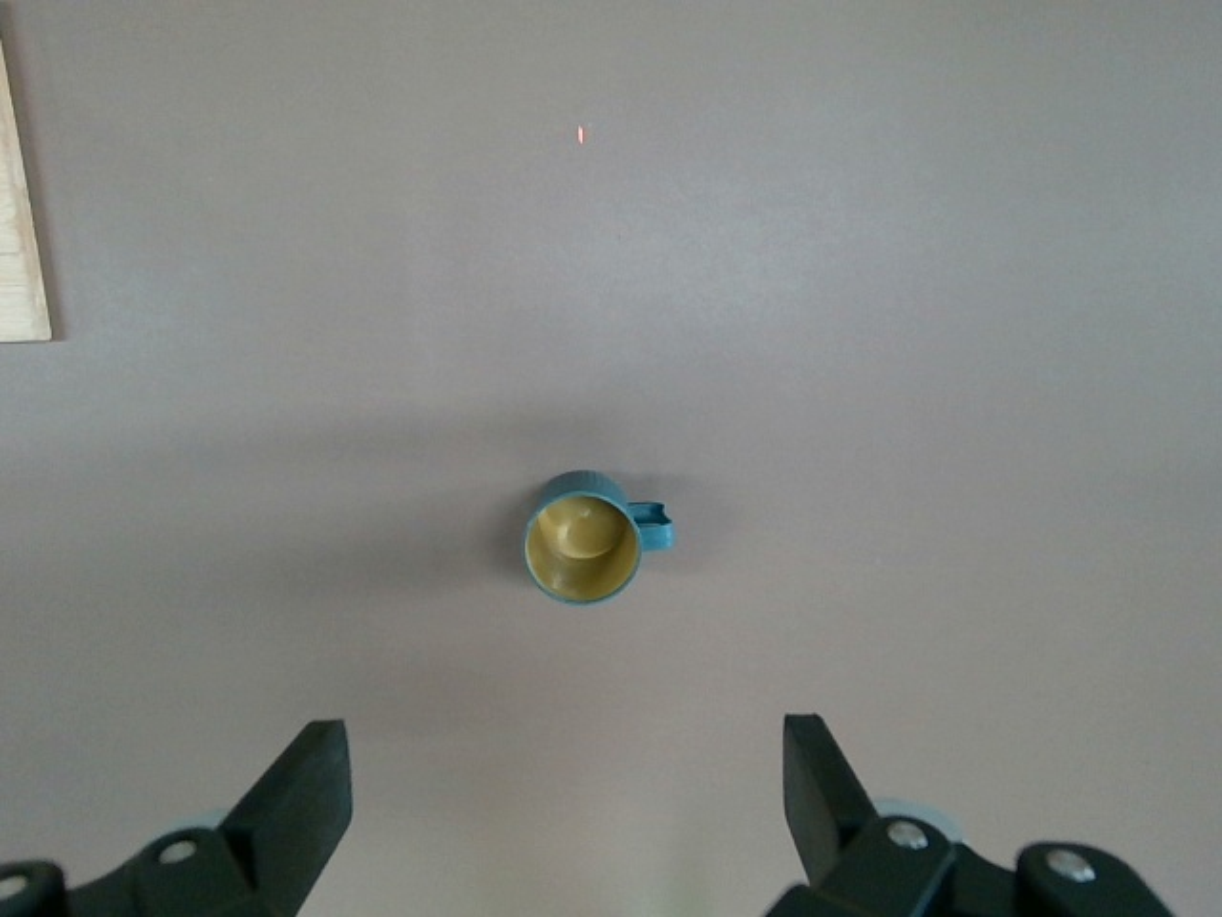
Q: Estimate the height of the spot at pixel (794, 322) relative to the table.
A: around 0.0 cm
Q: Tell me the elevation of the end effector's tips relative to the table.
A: around 43.6 cm
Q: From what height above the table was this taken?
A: around 58.7 cm
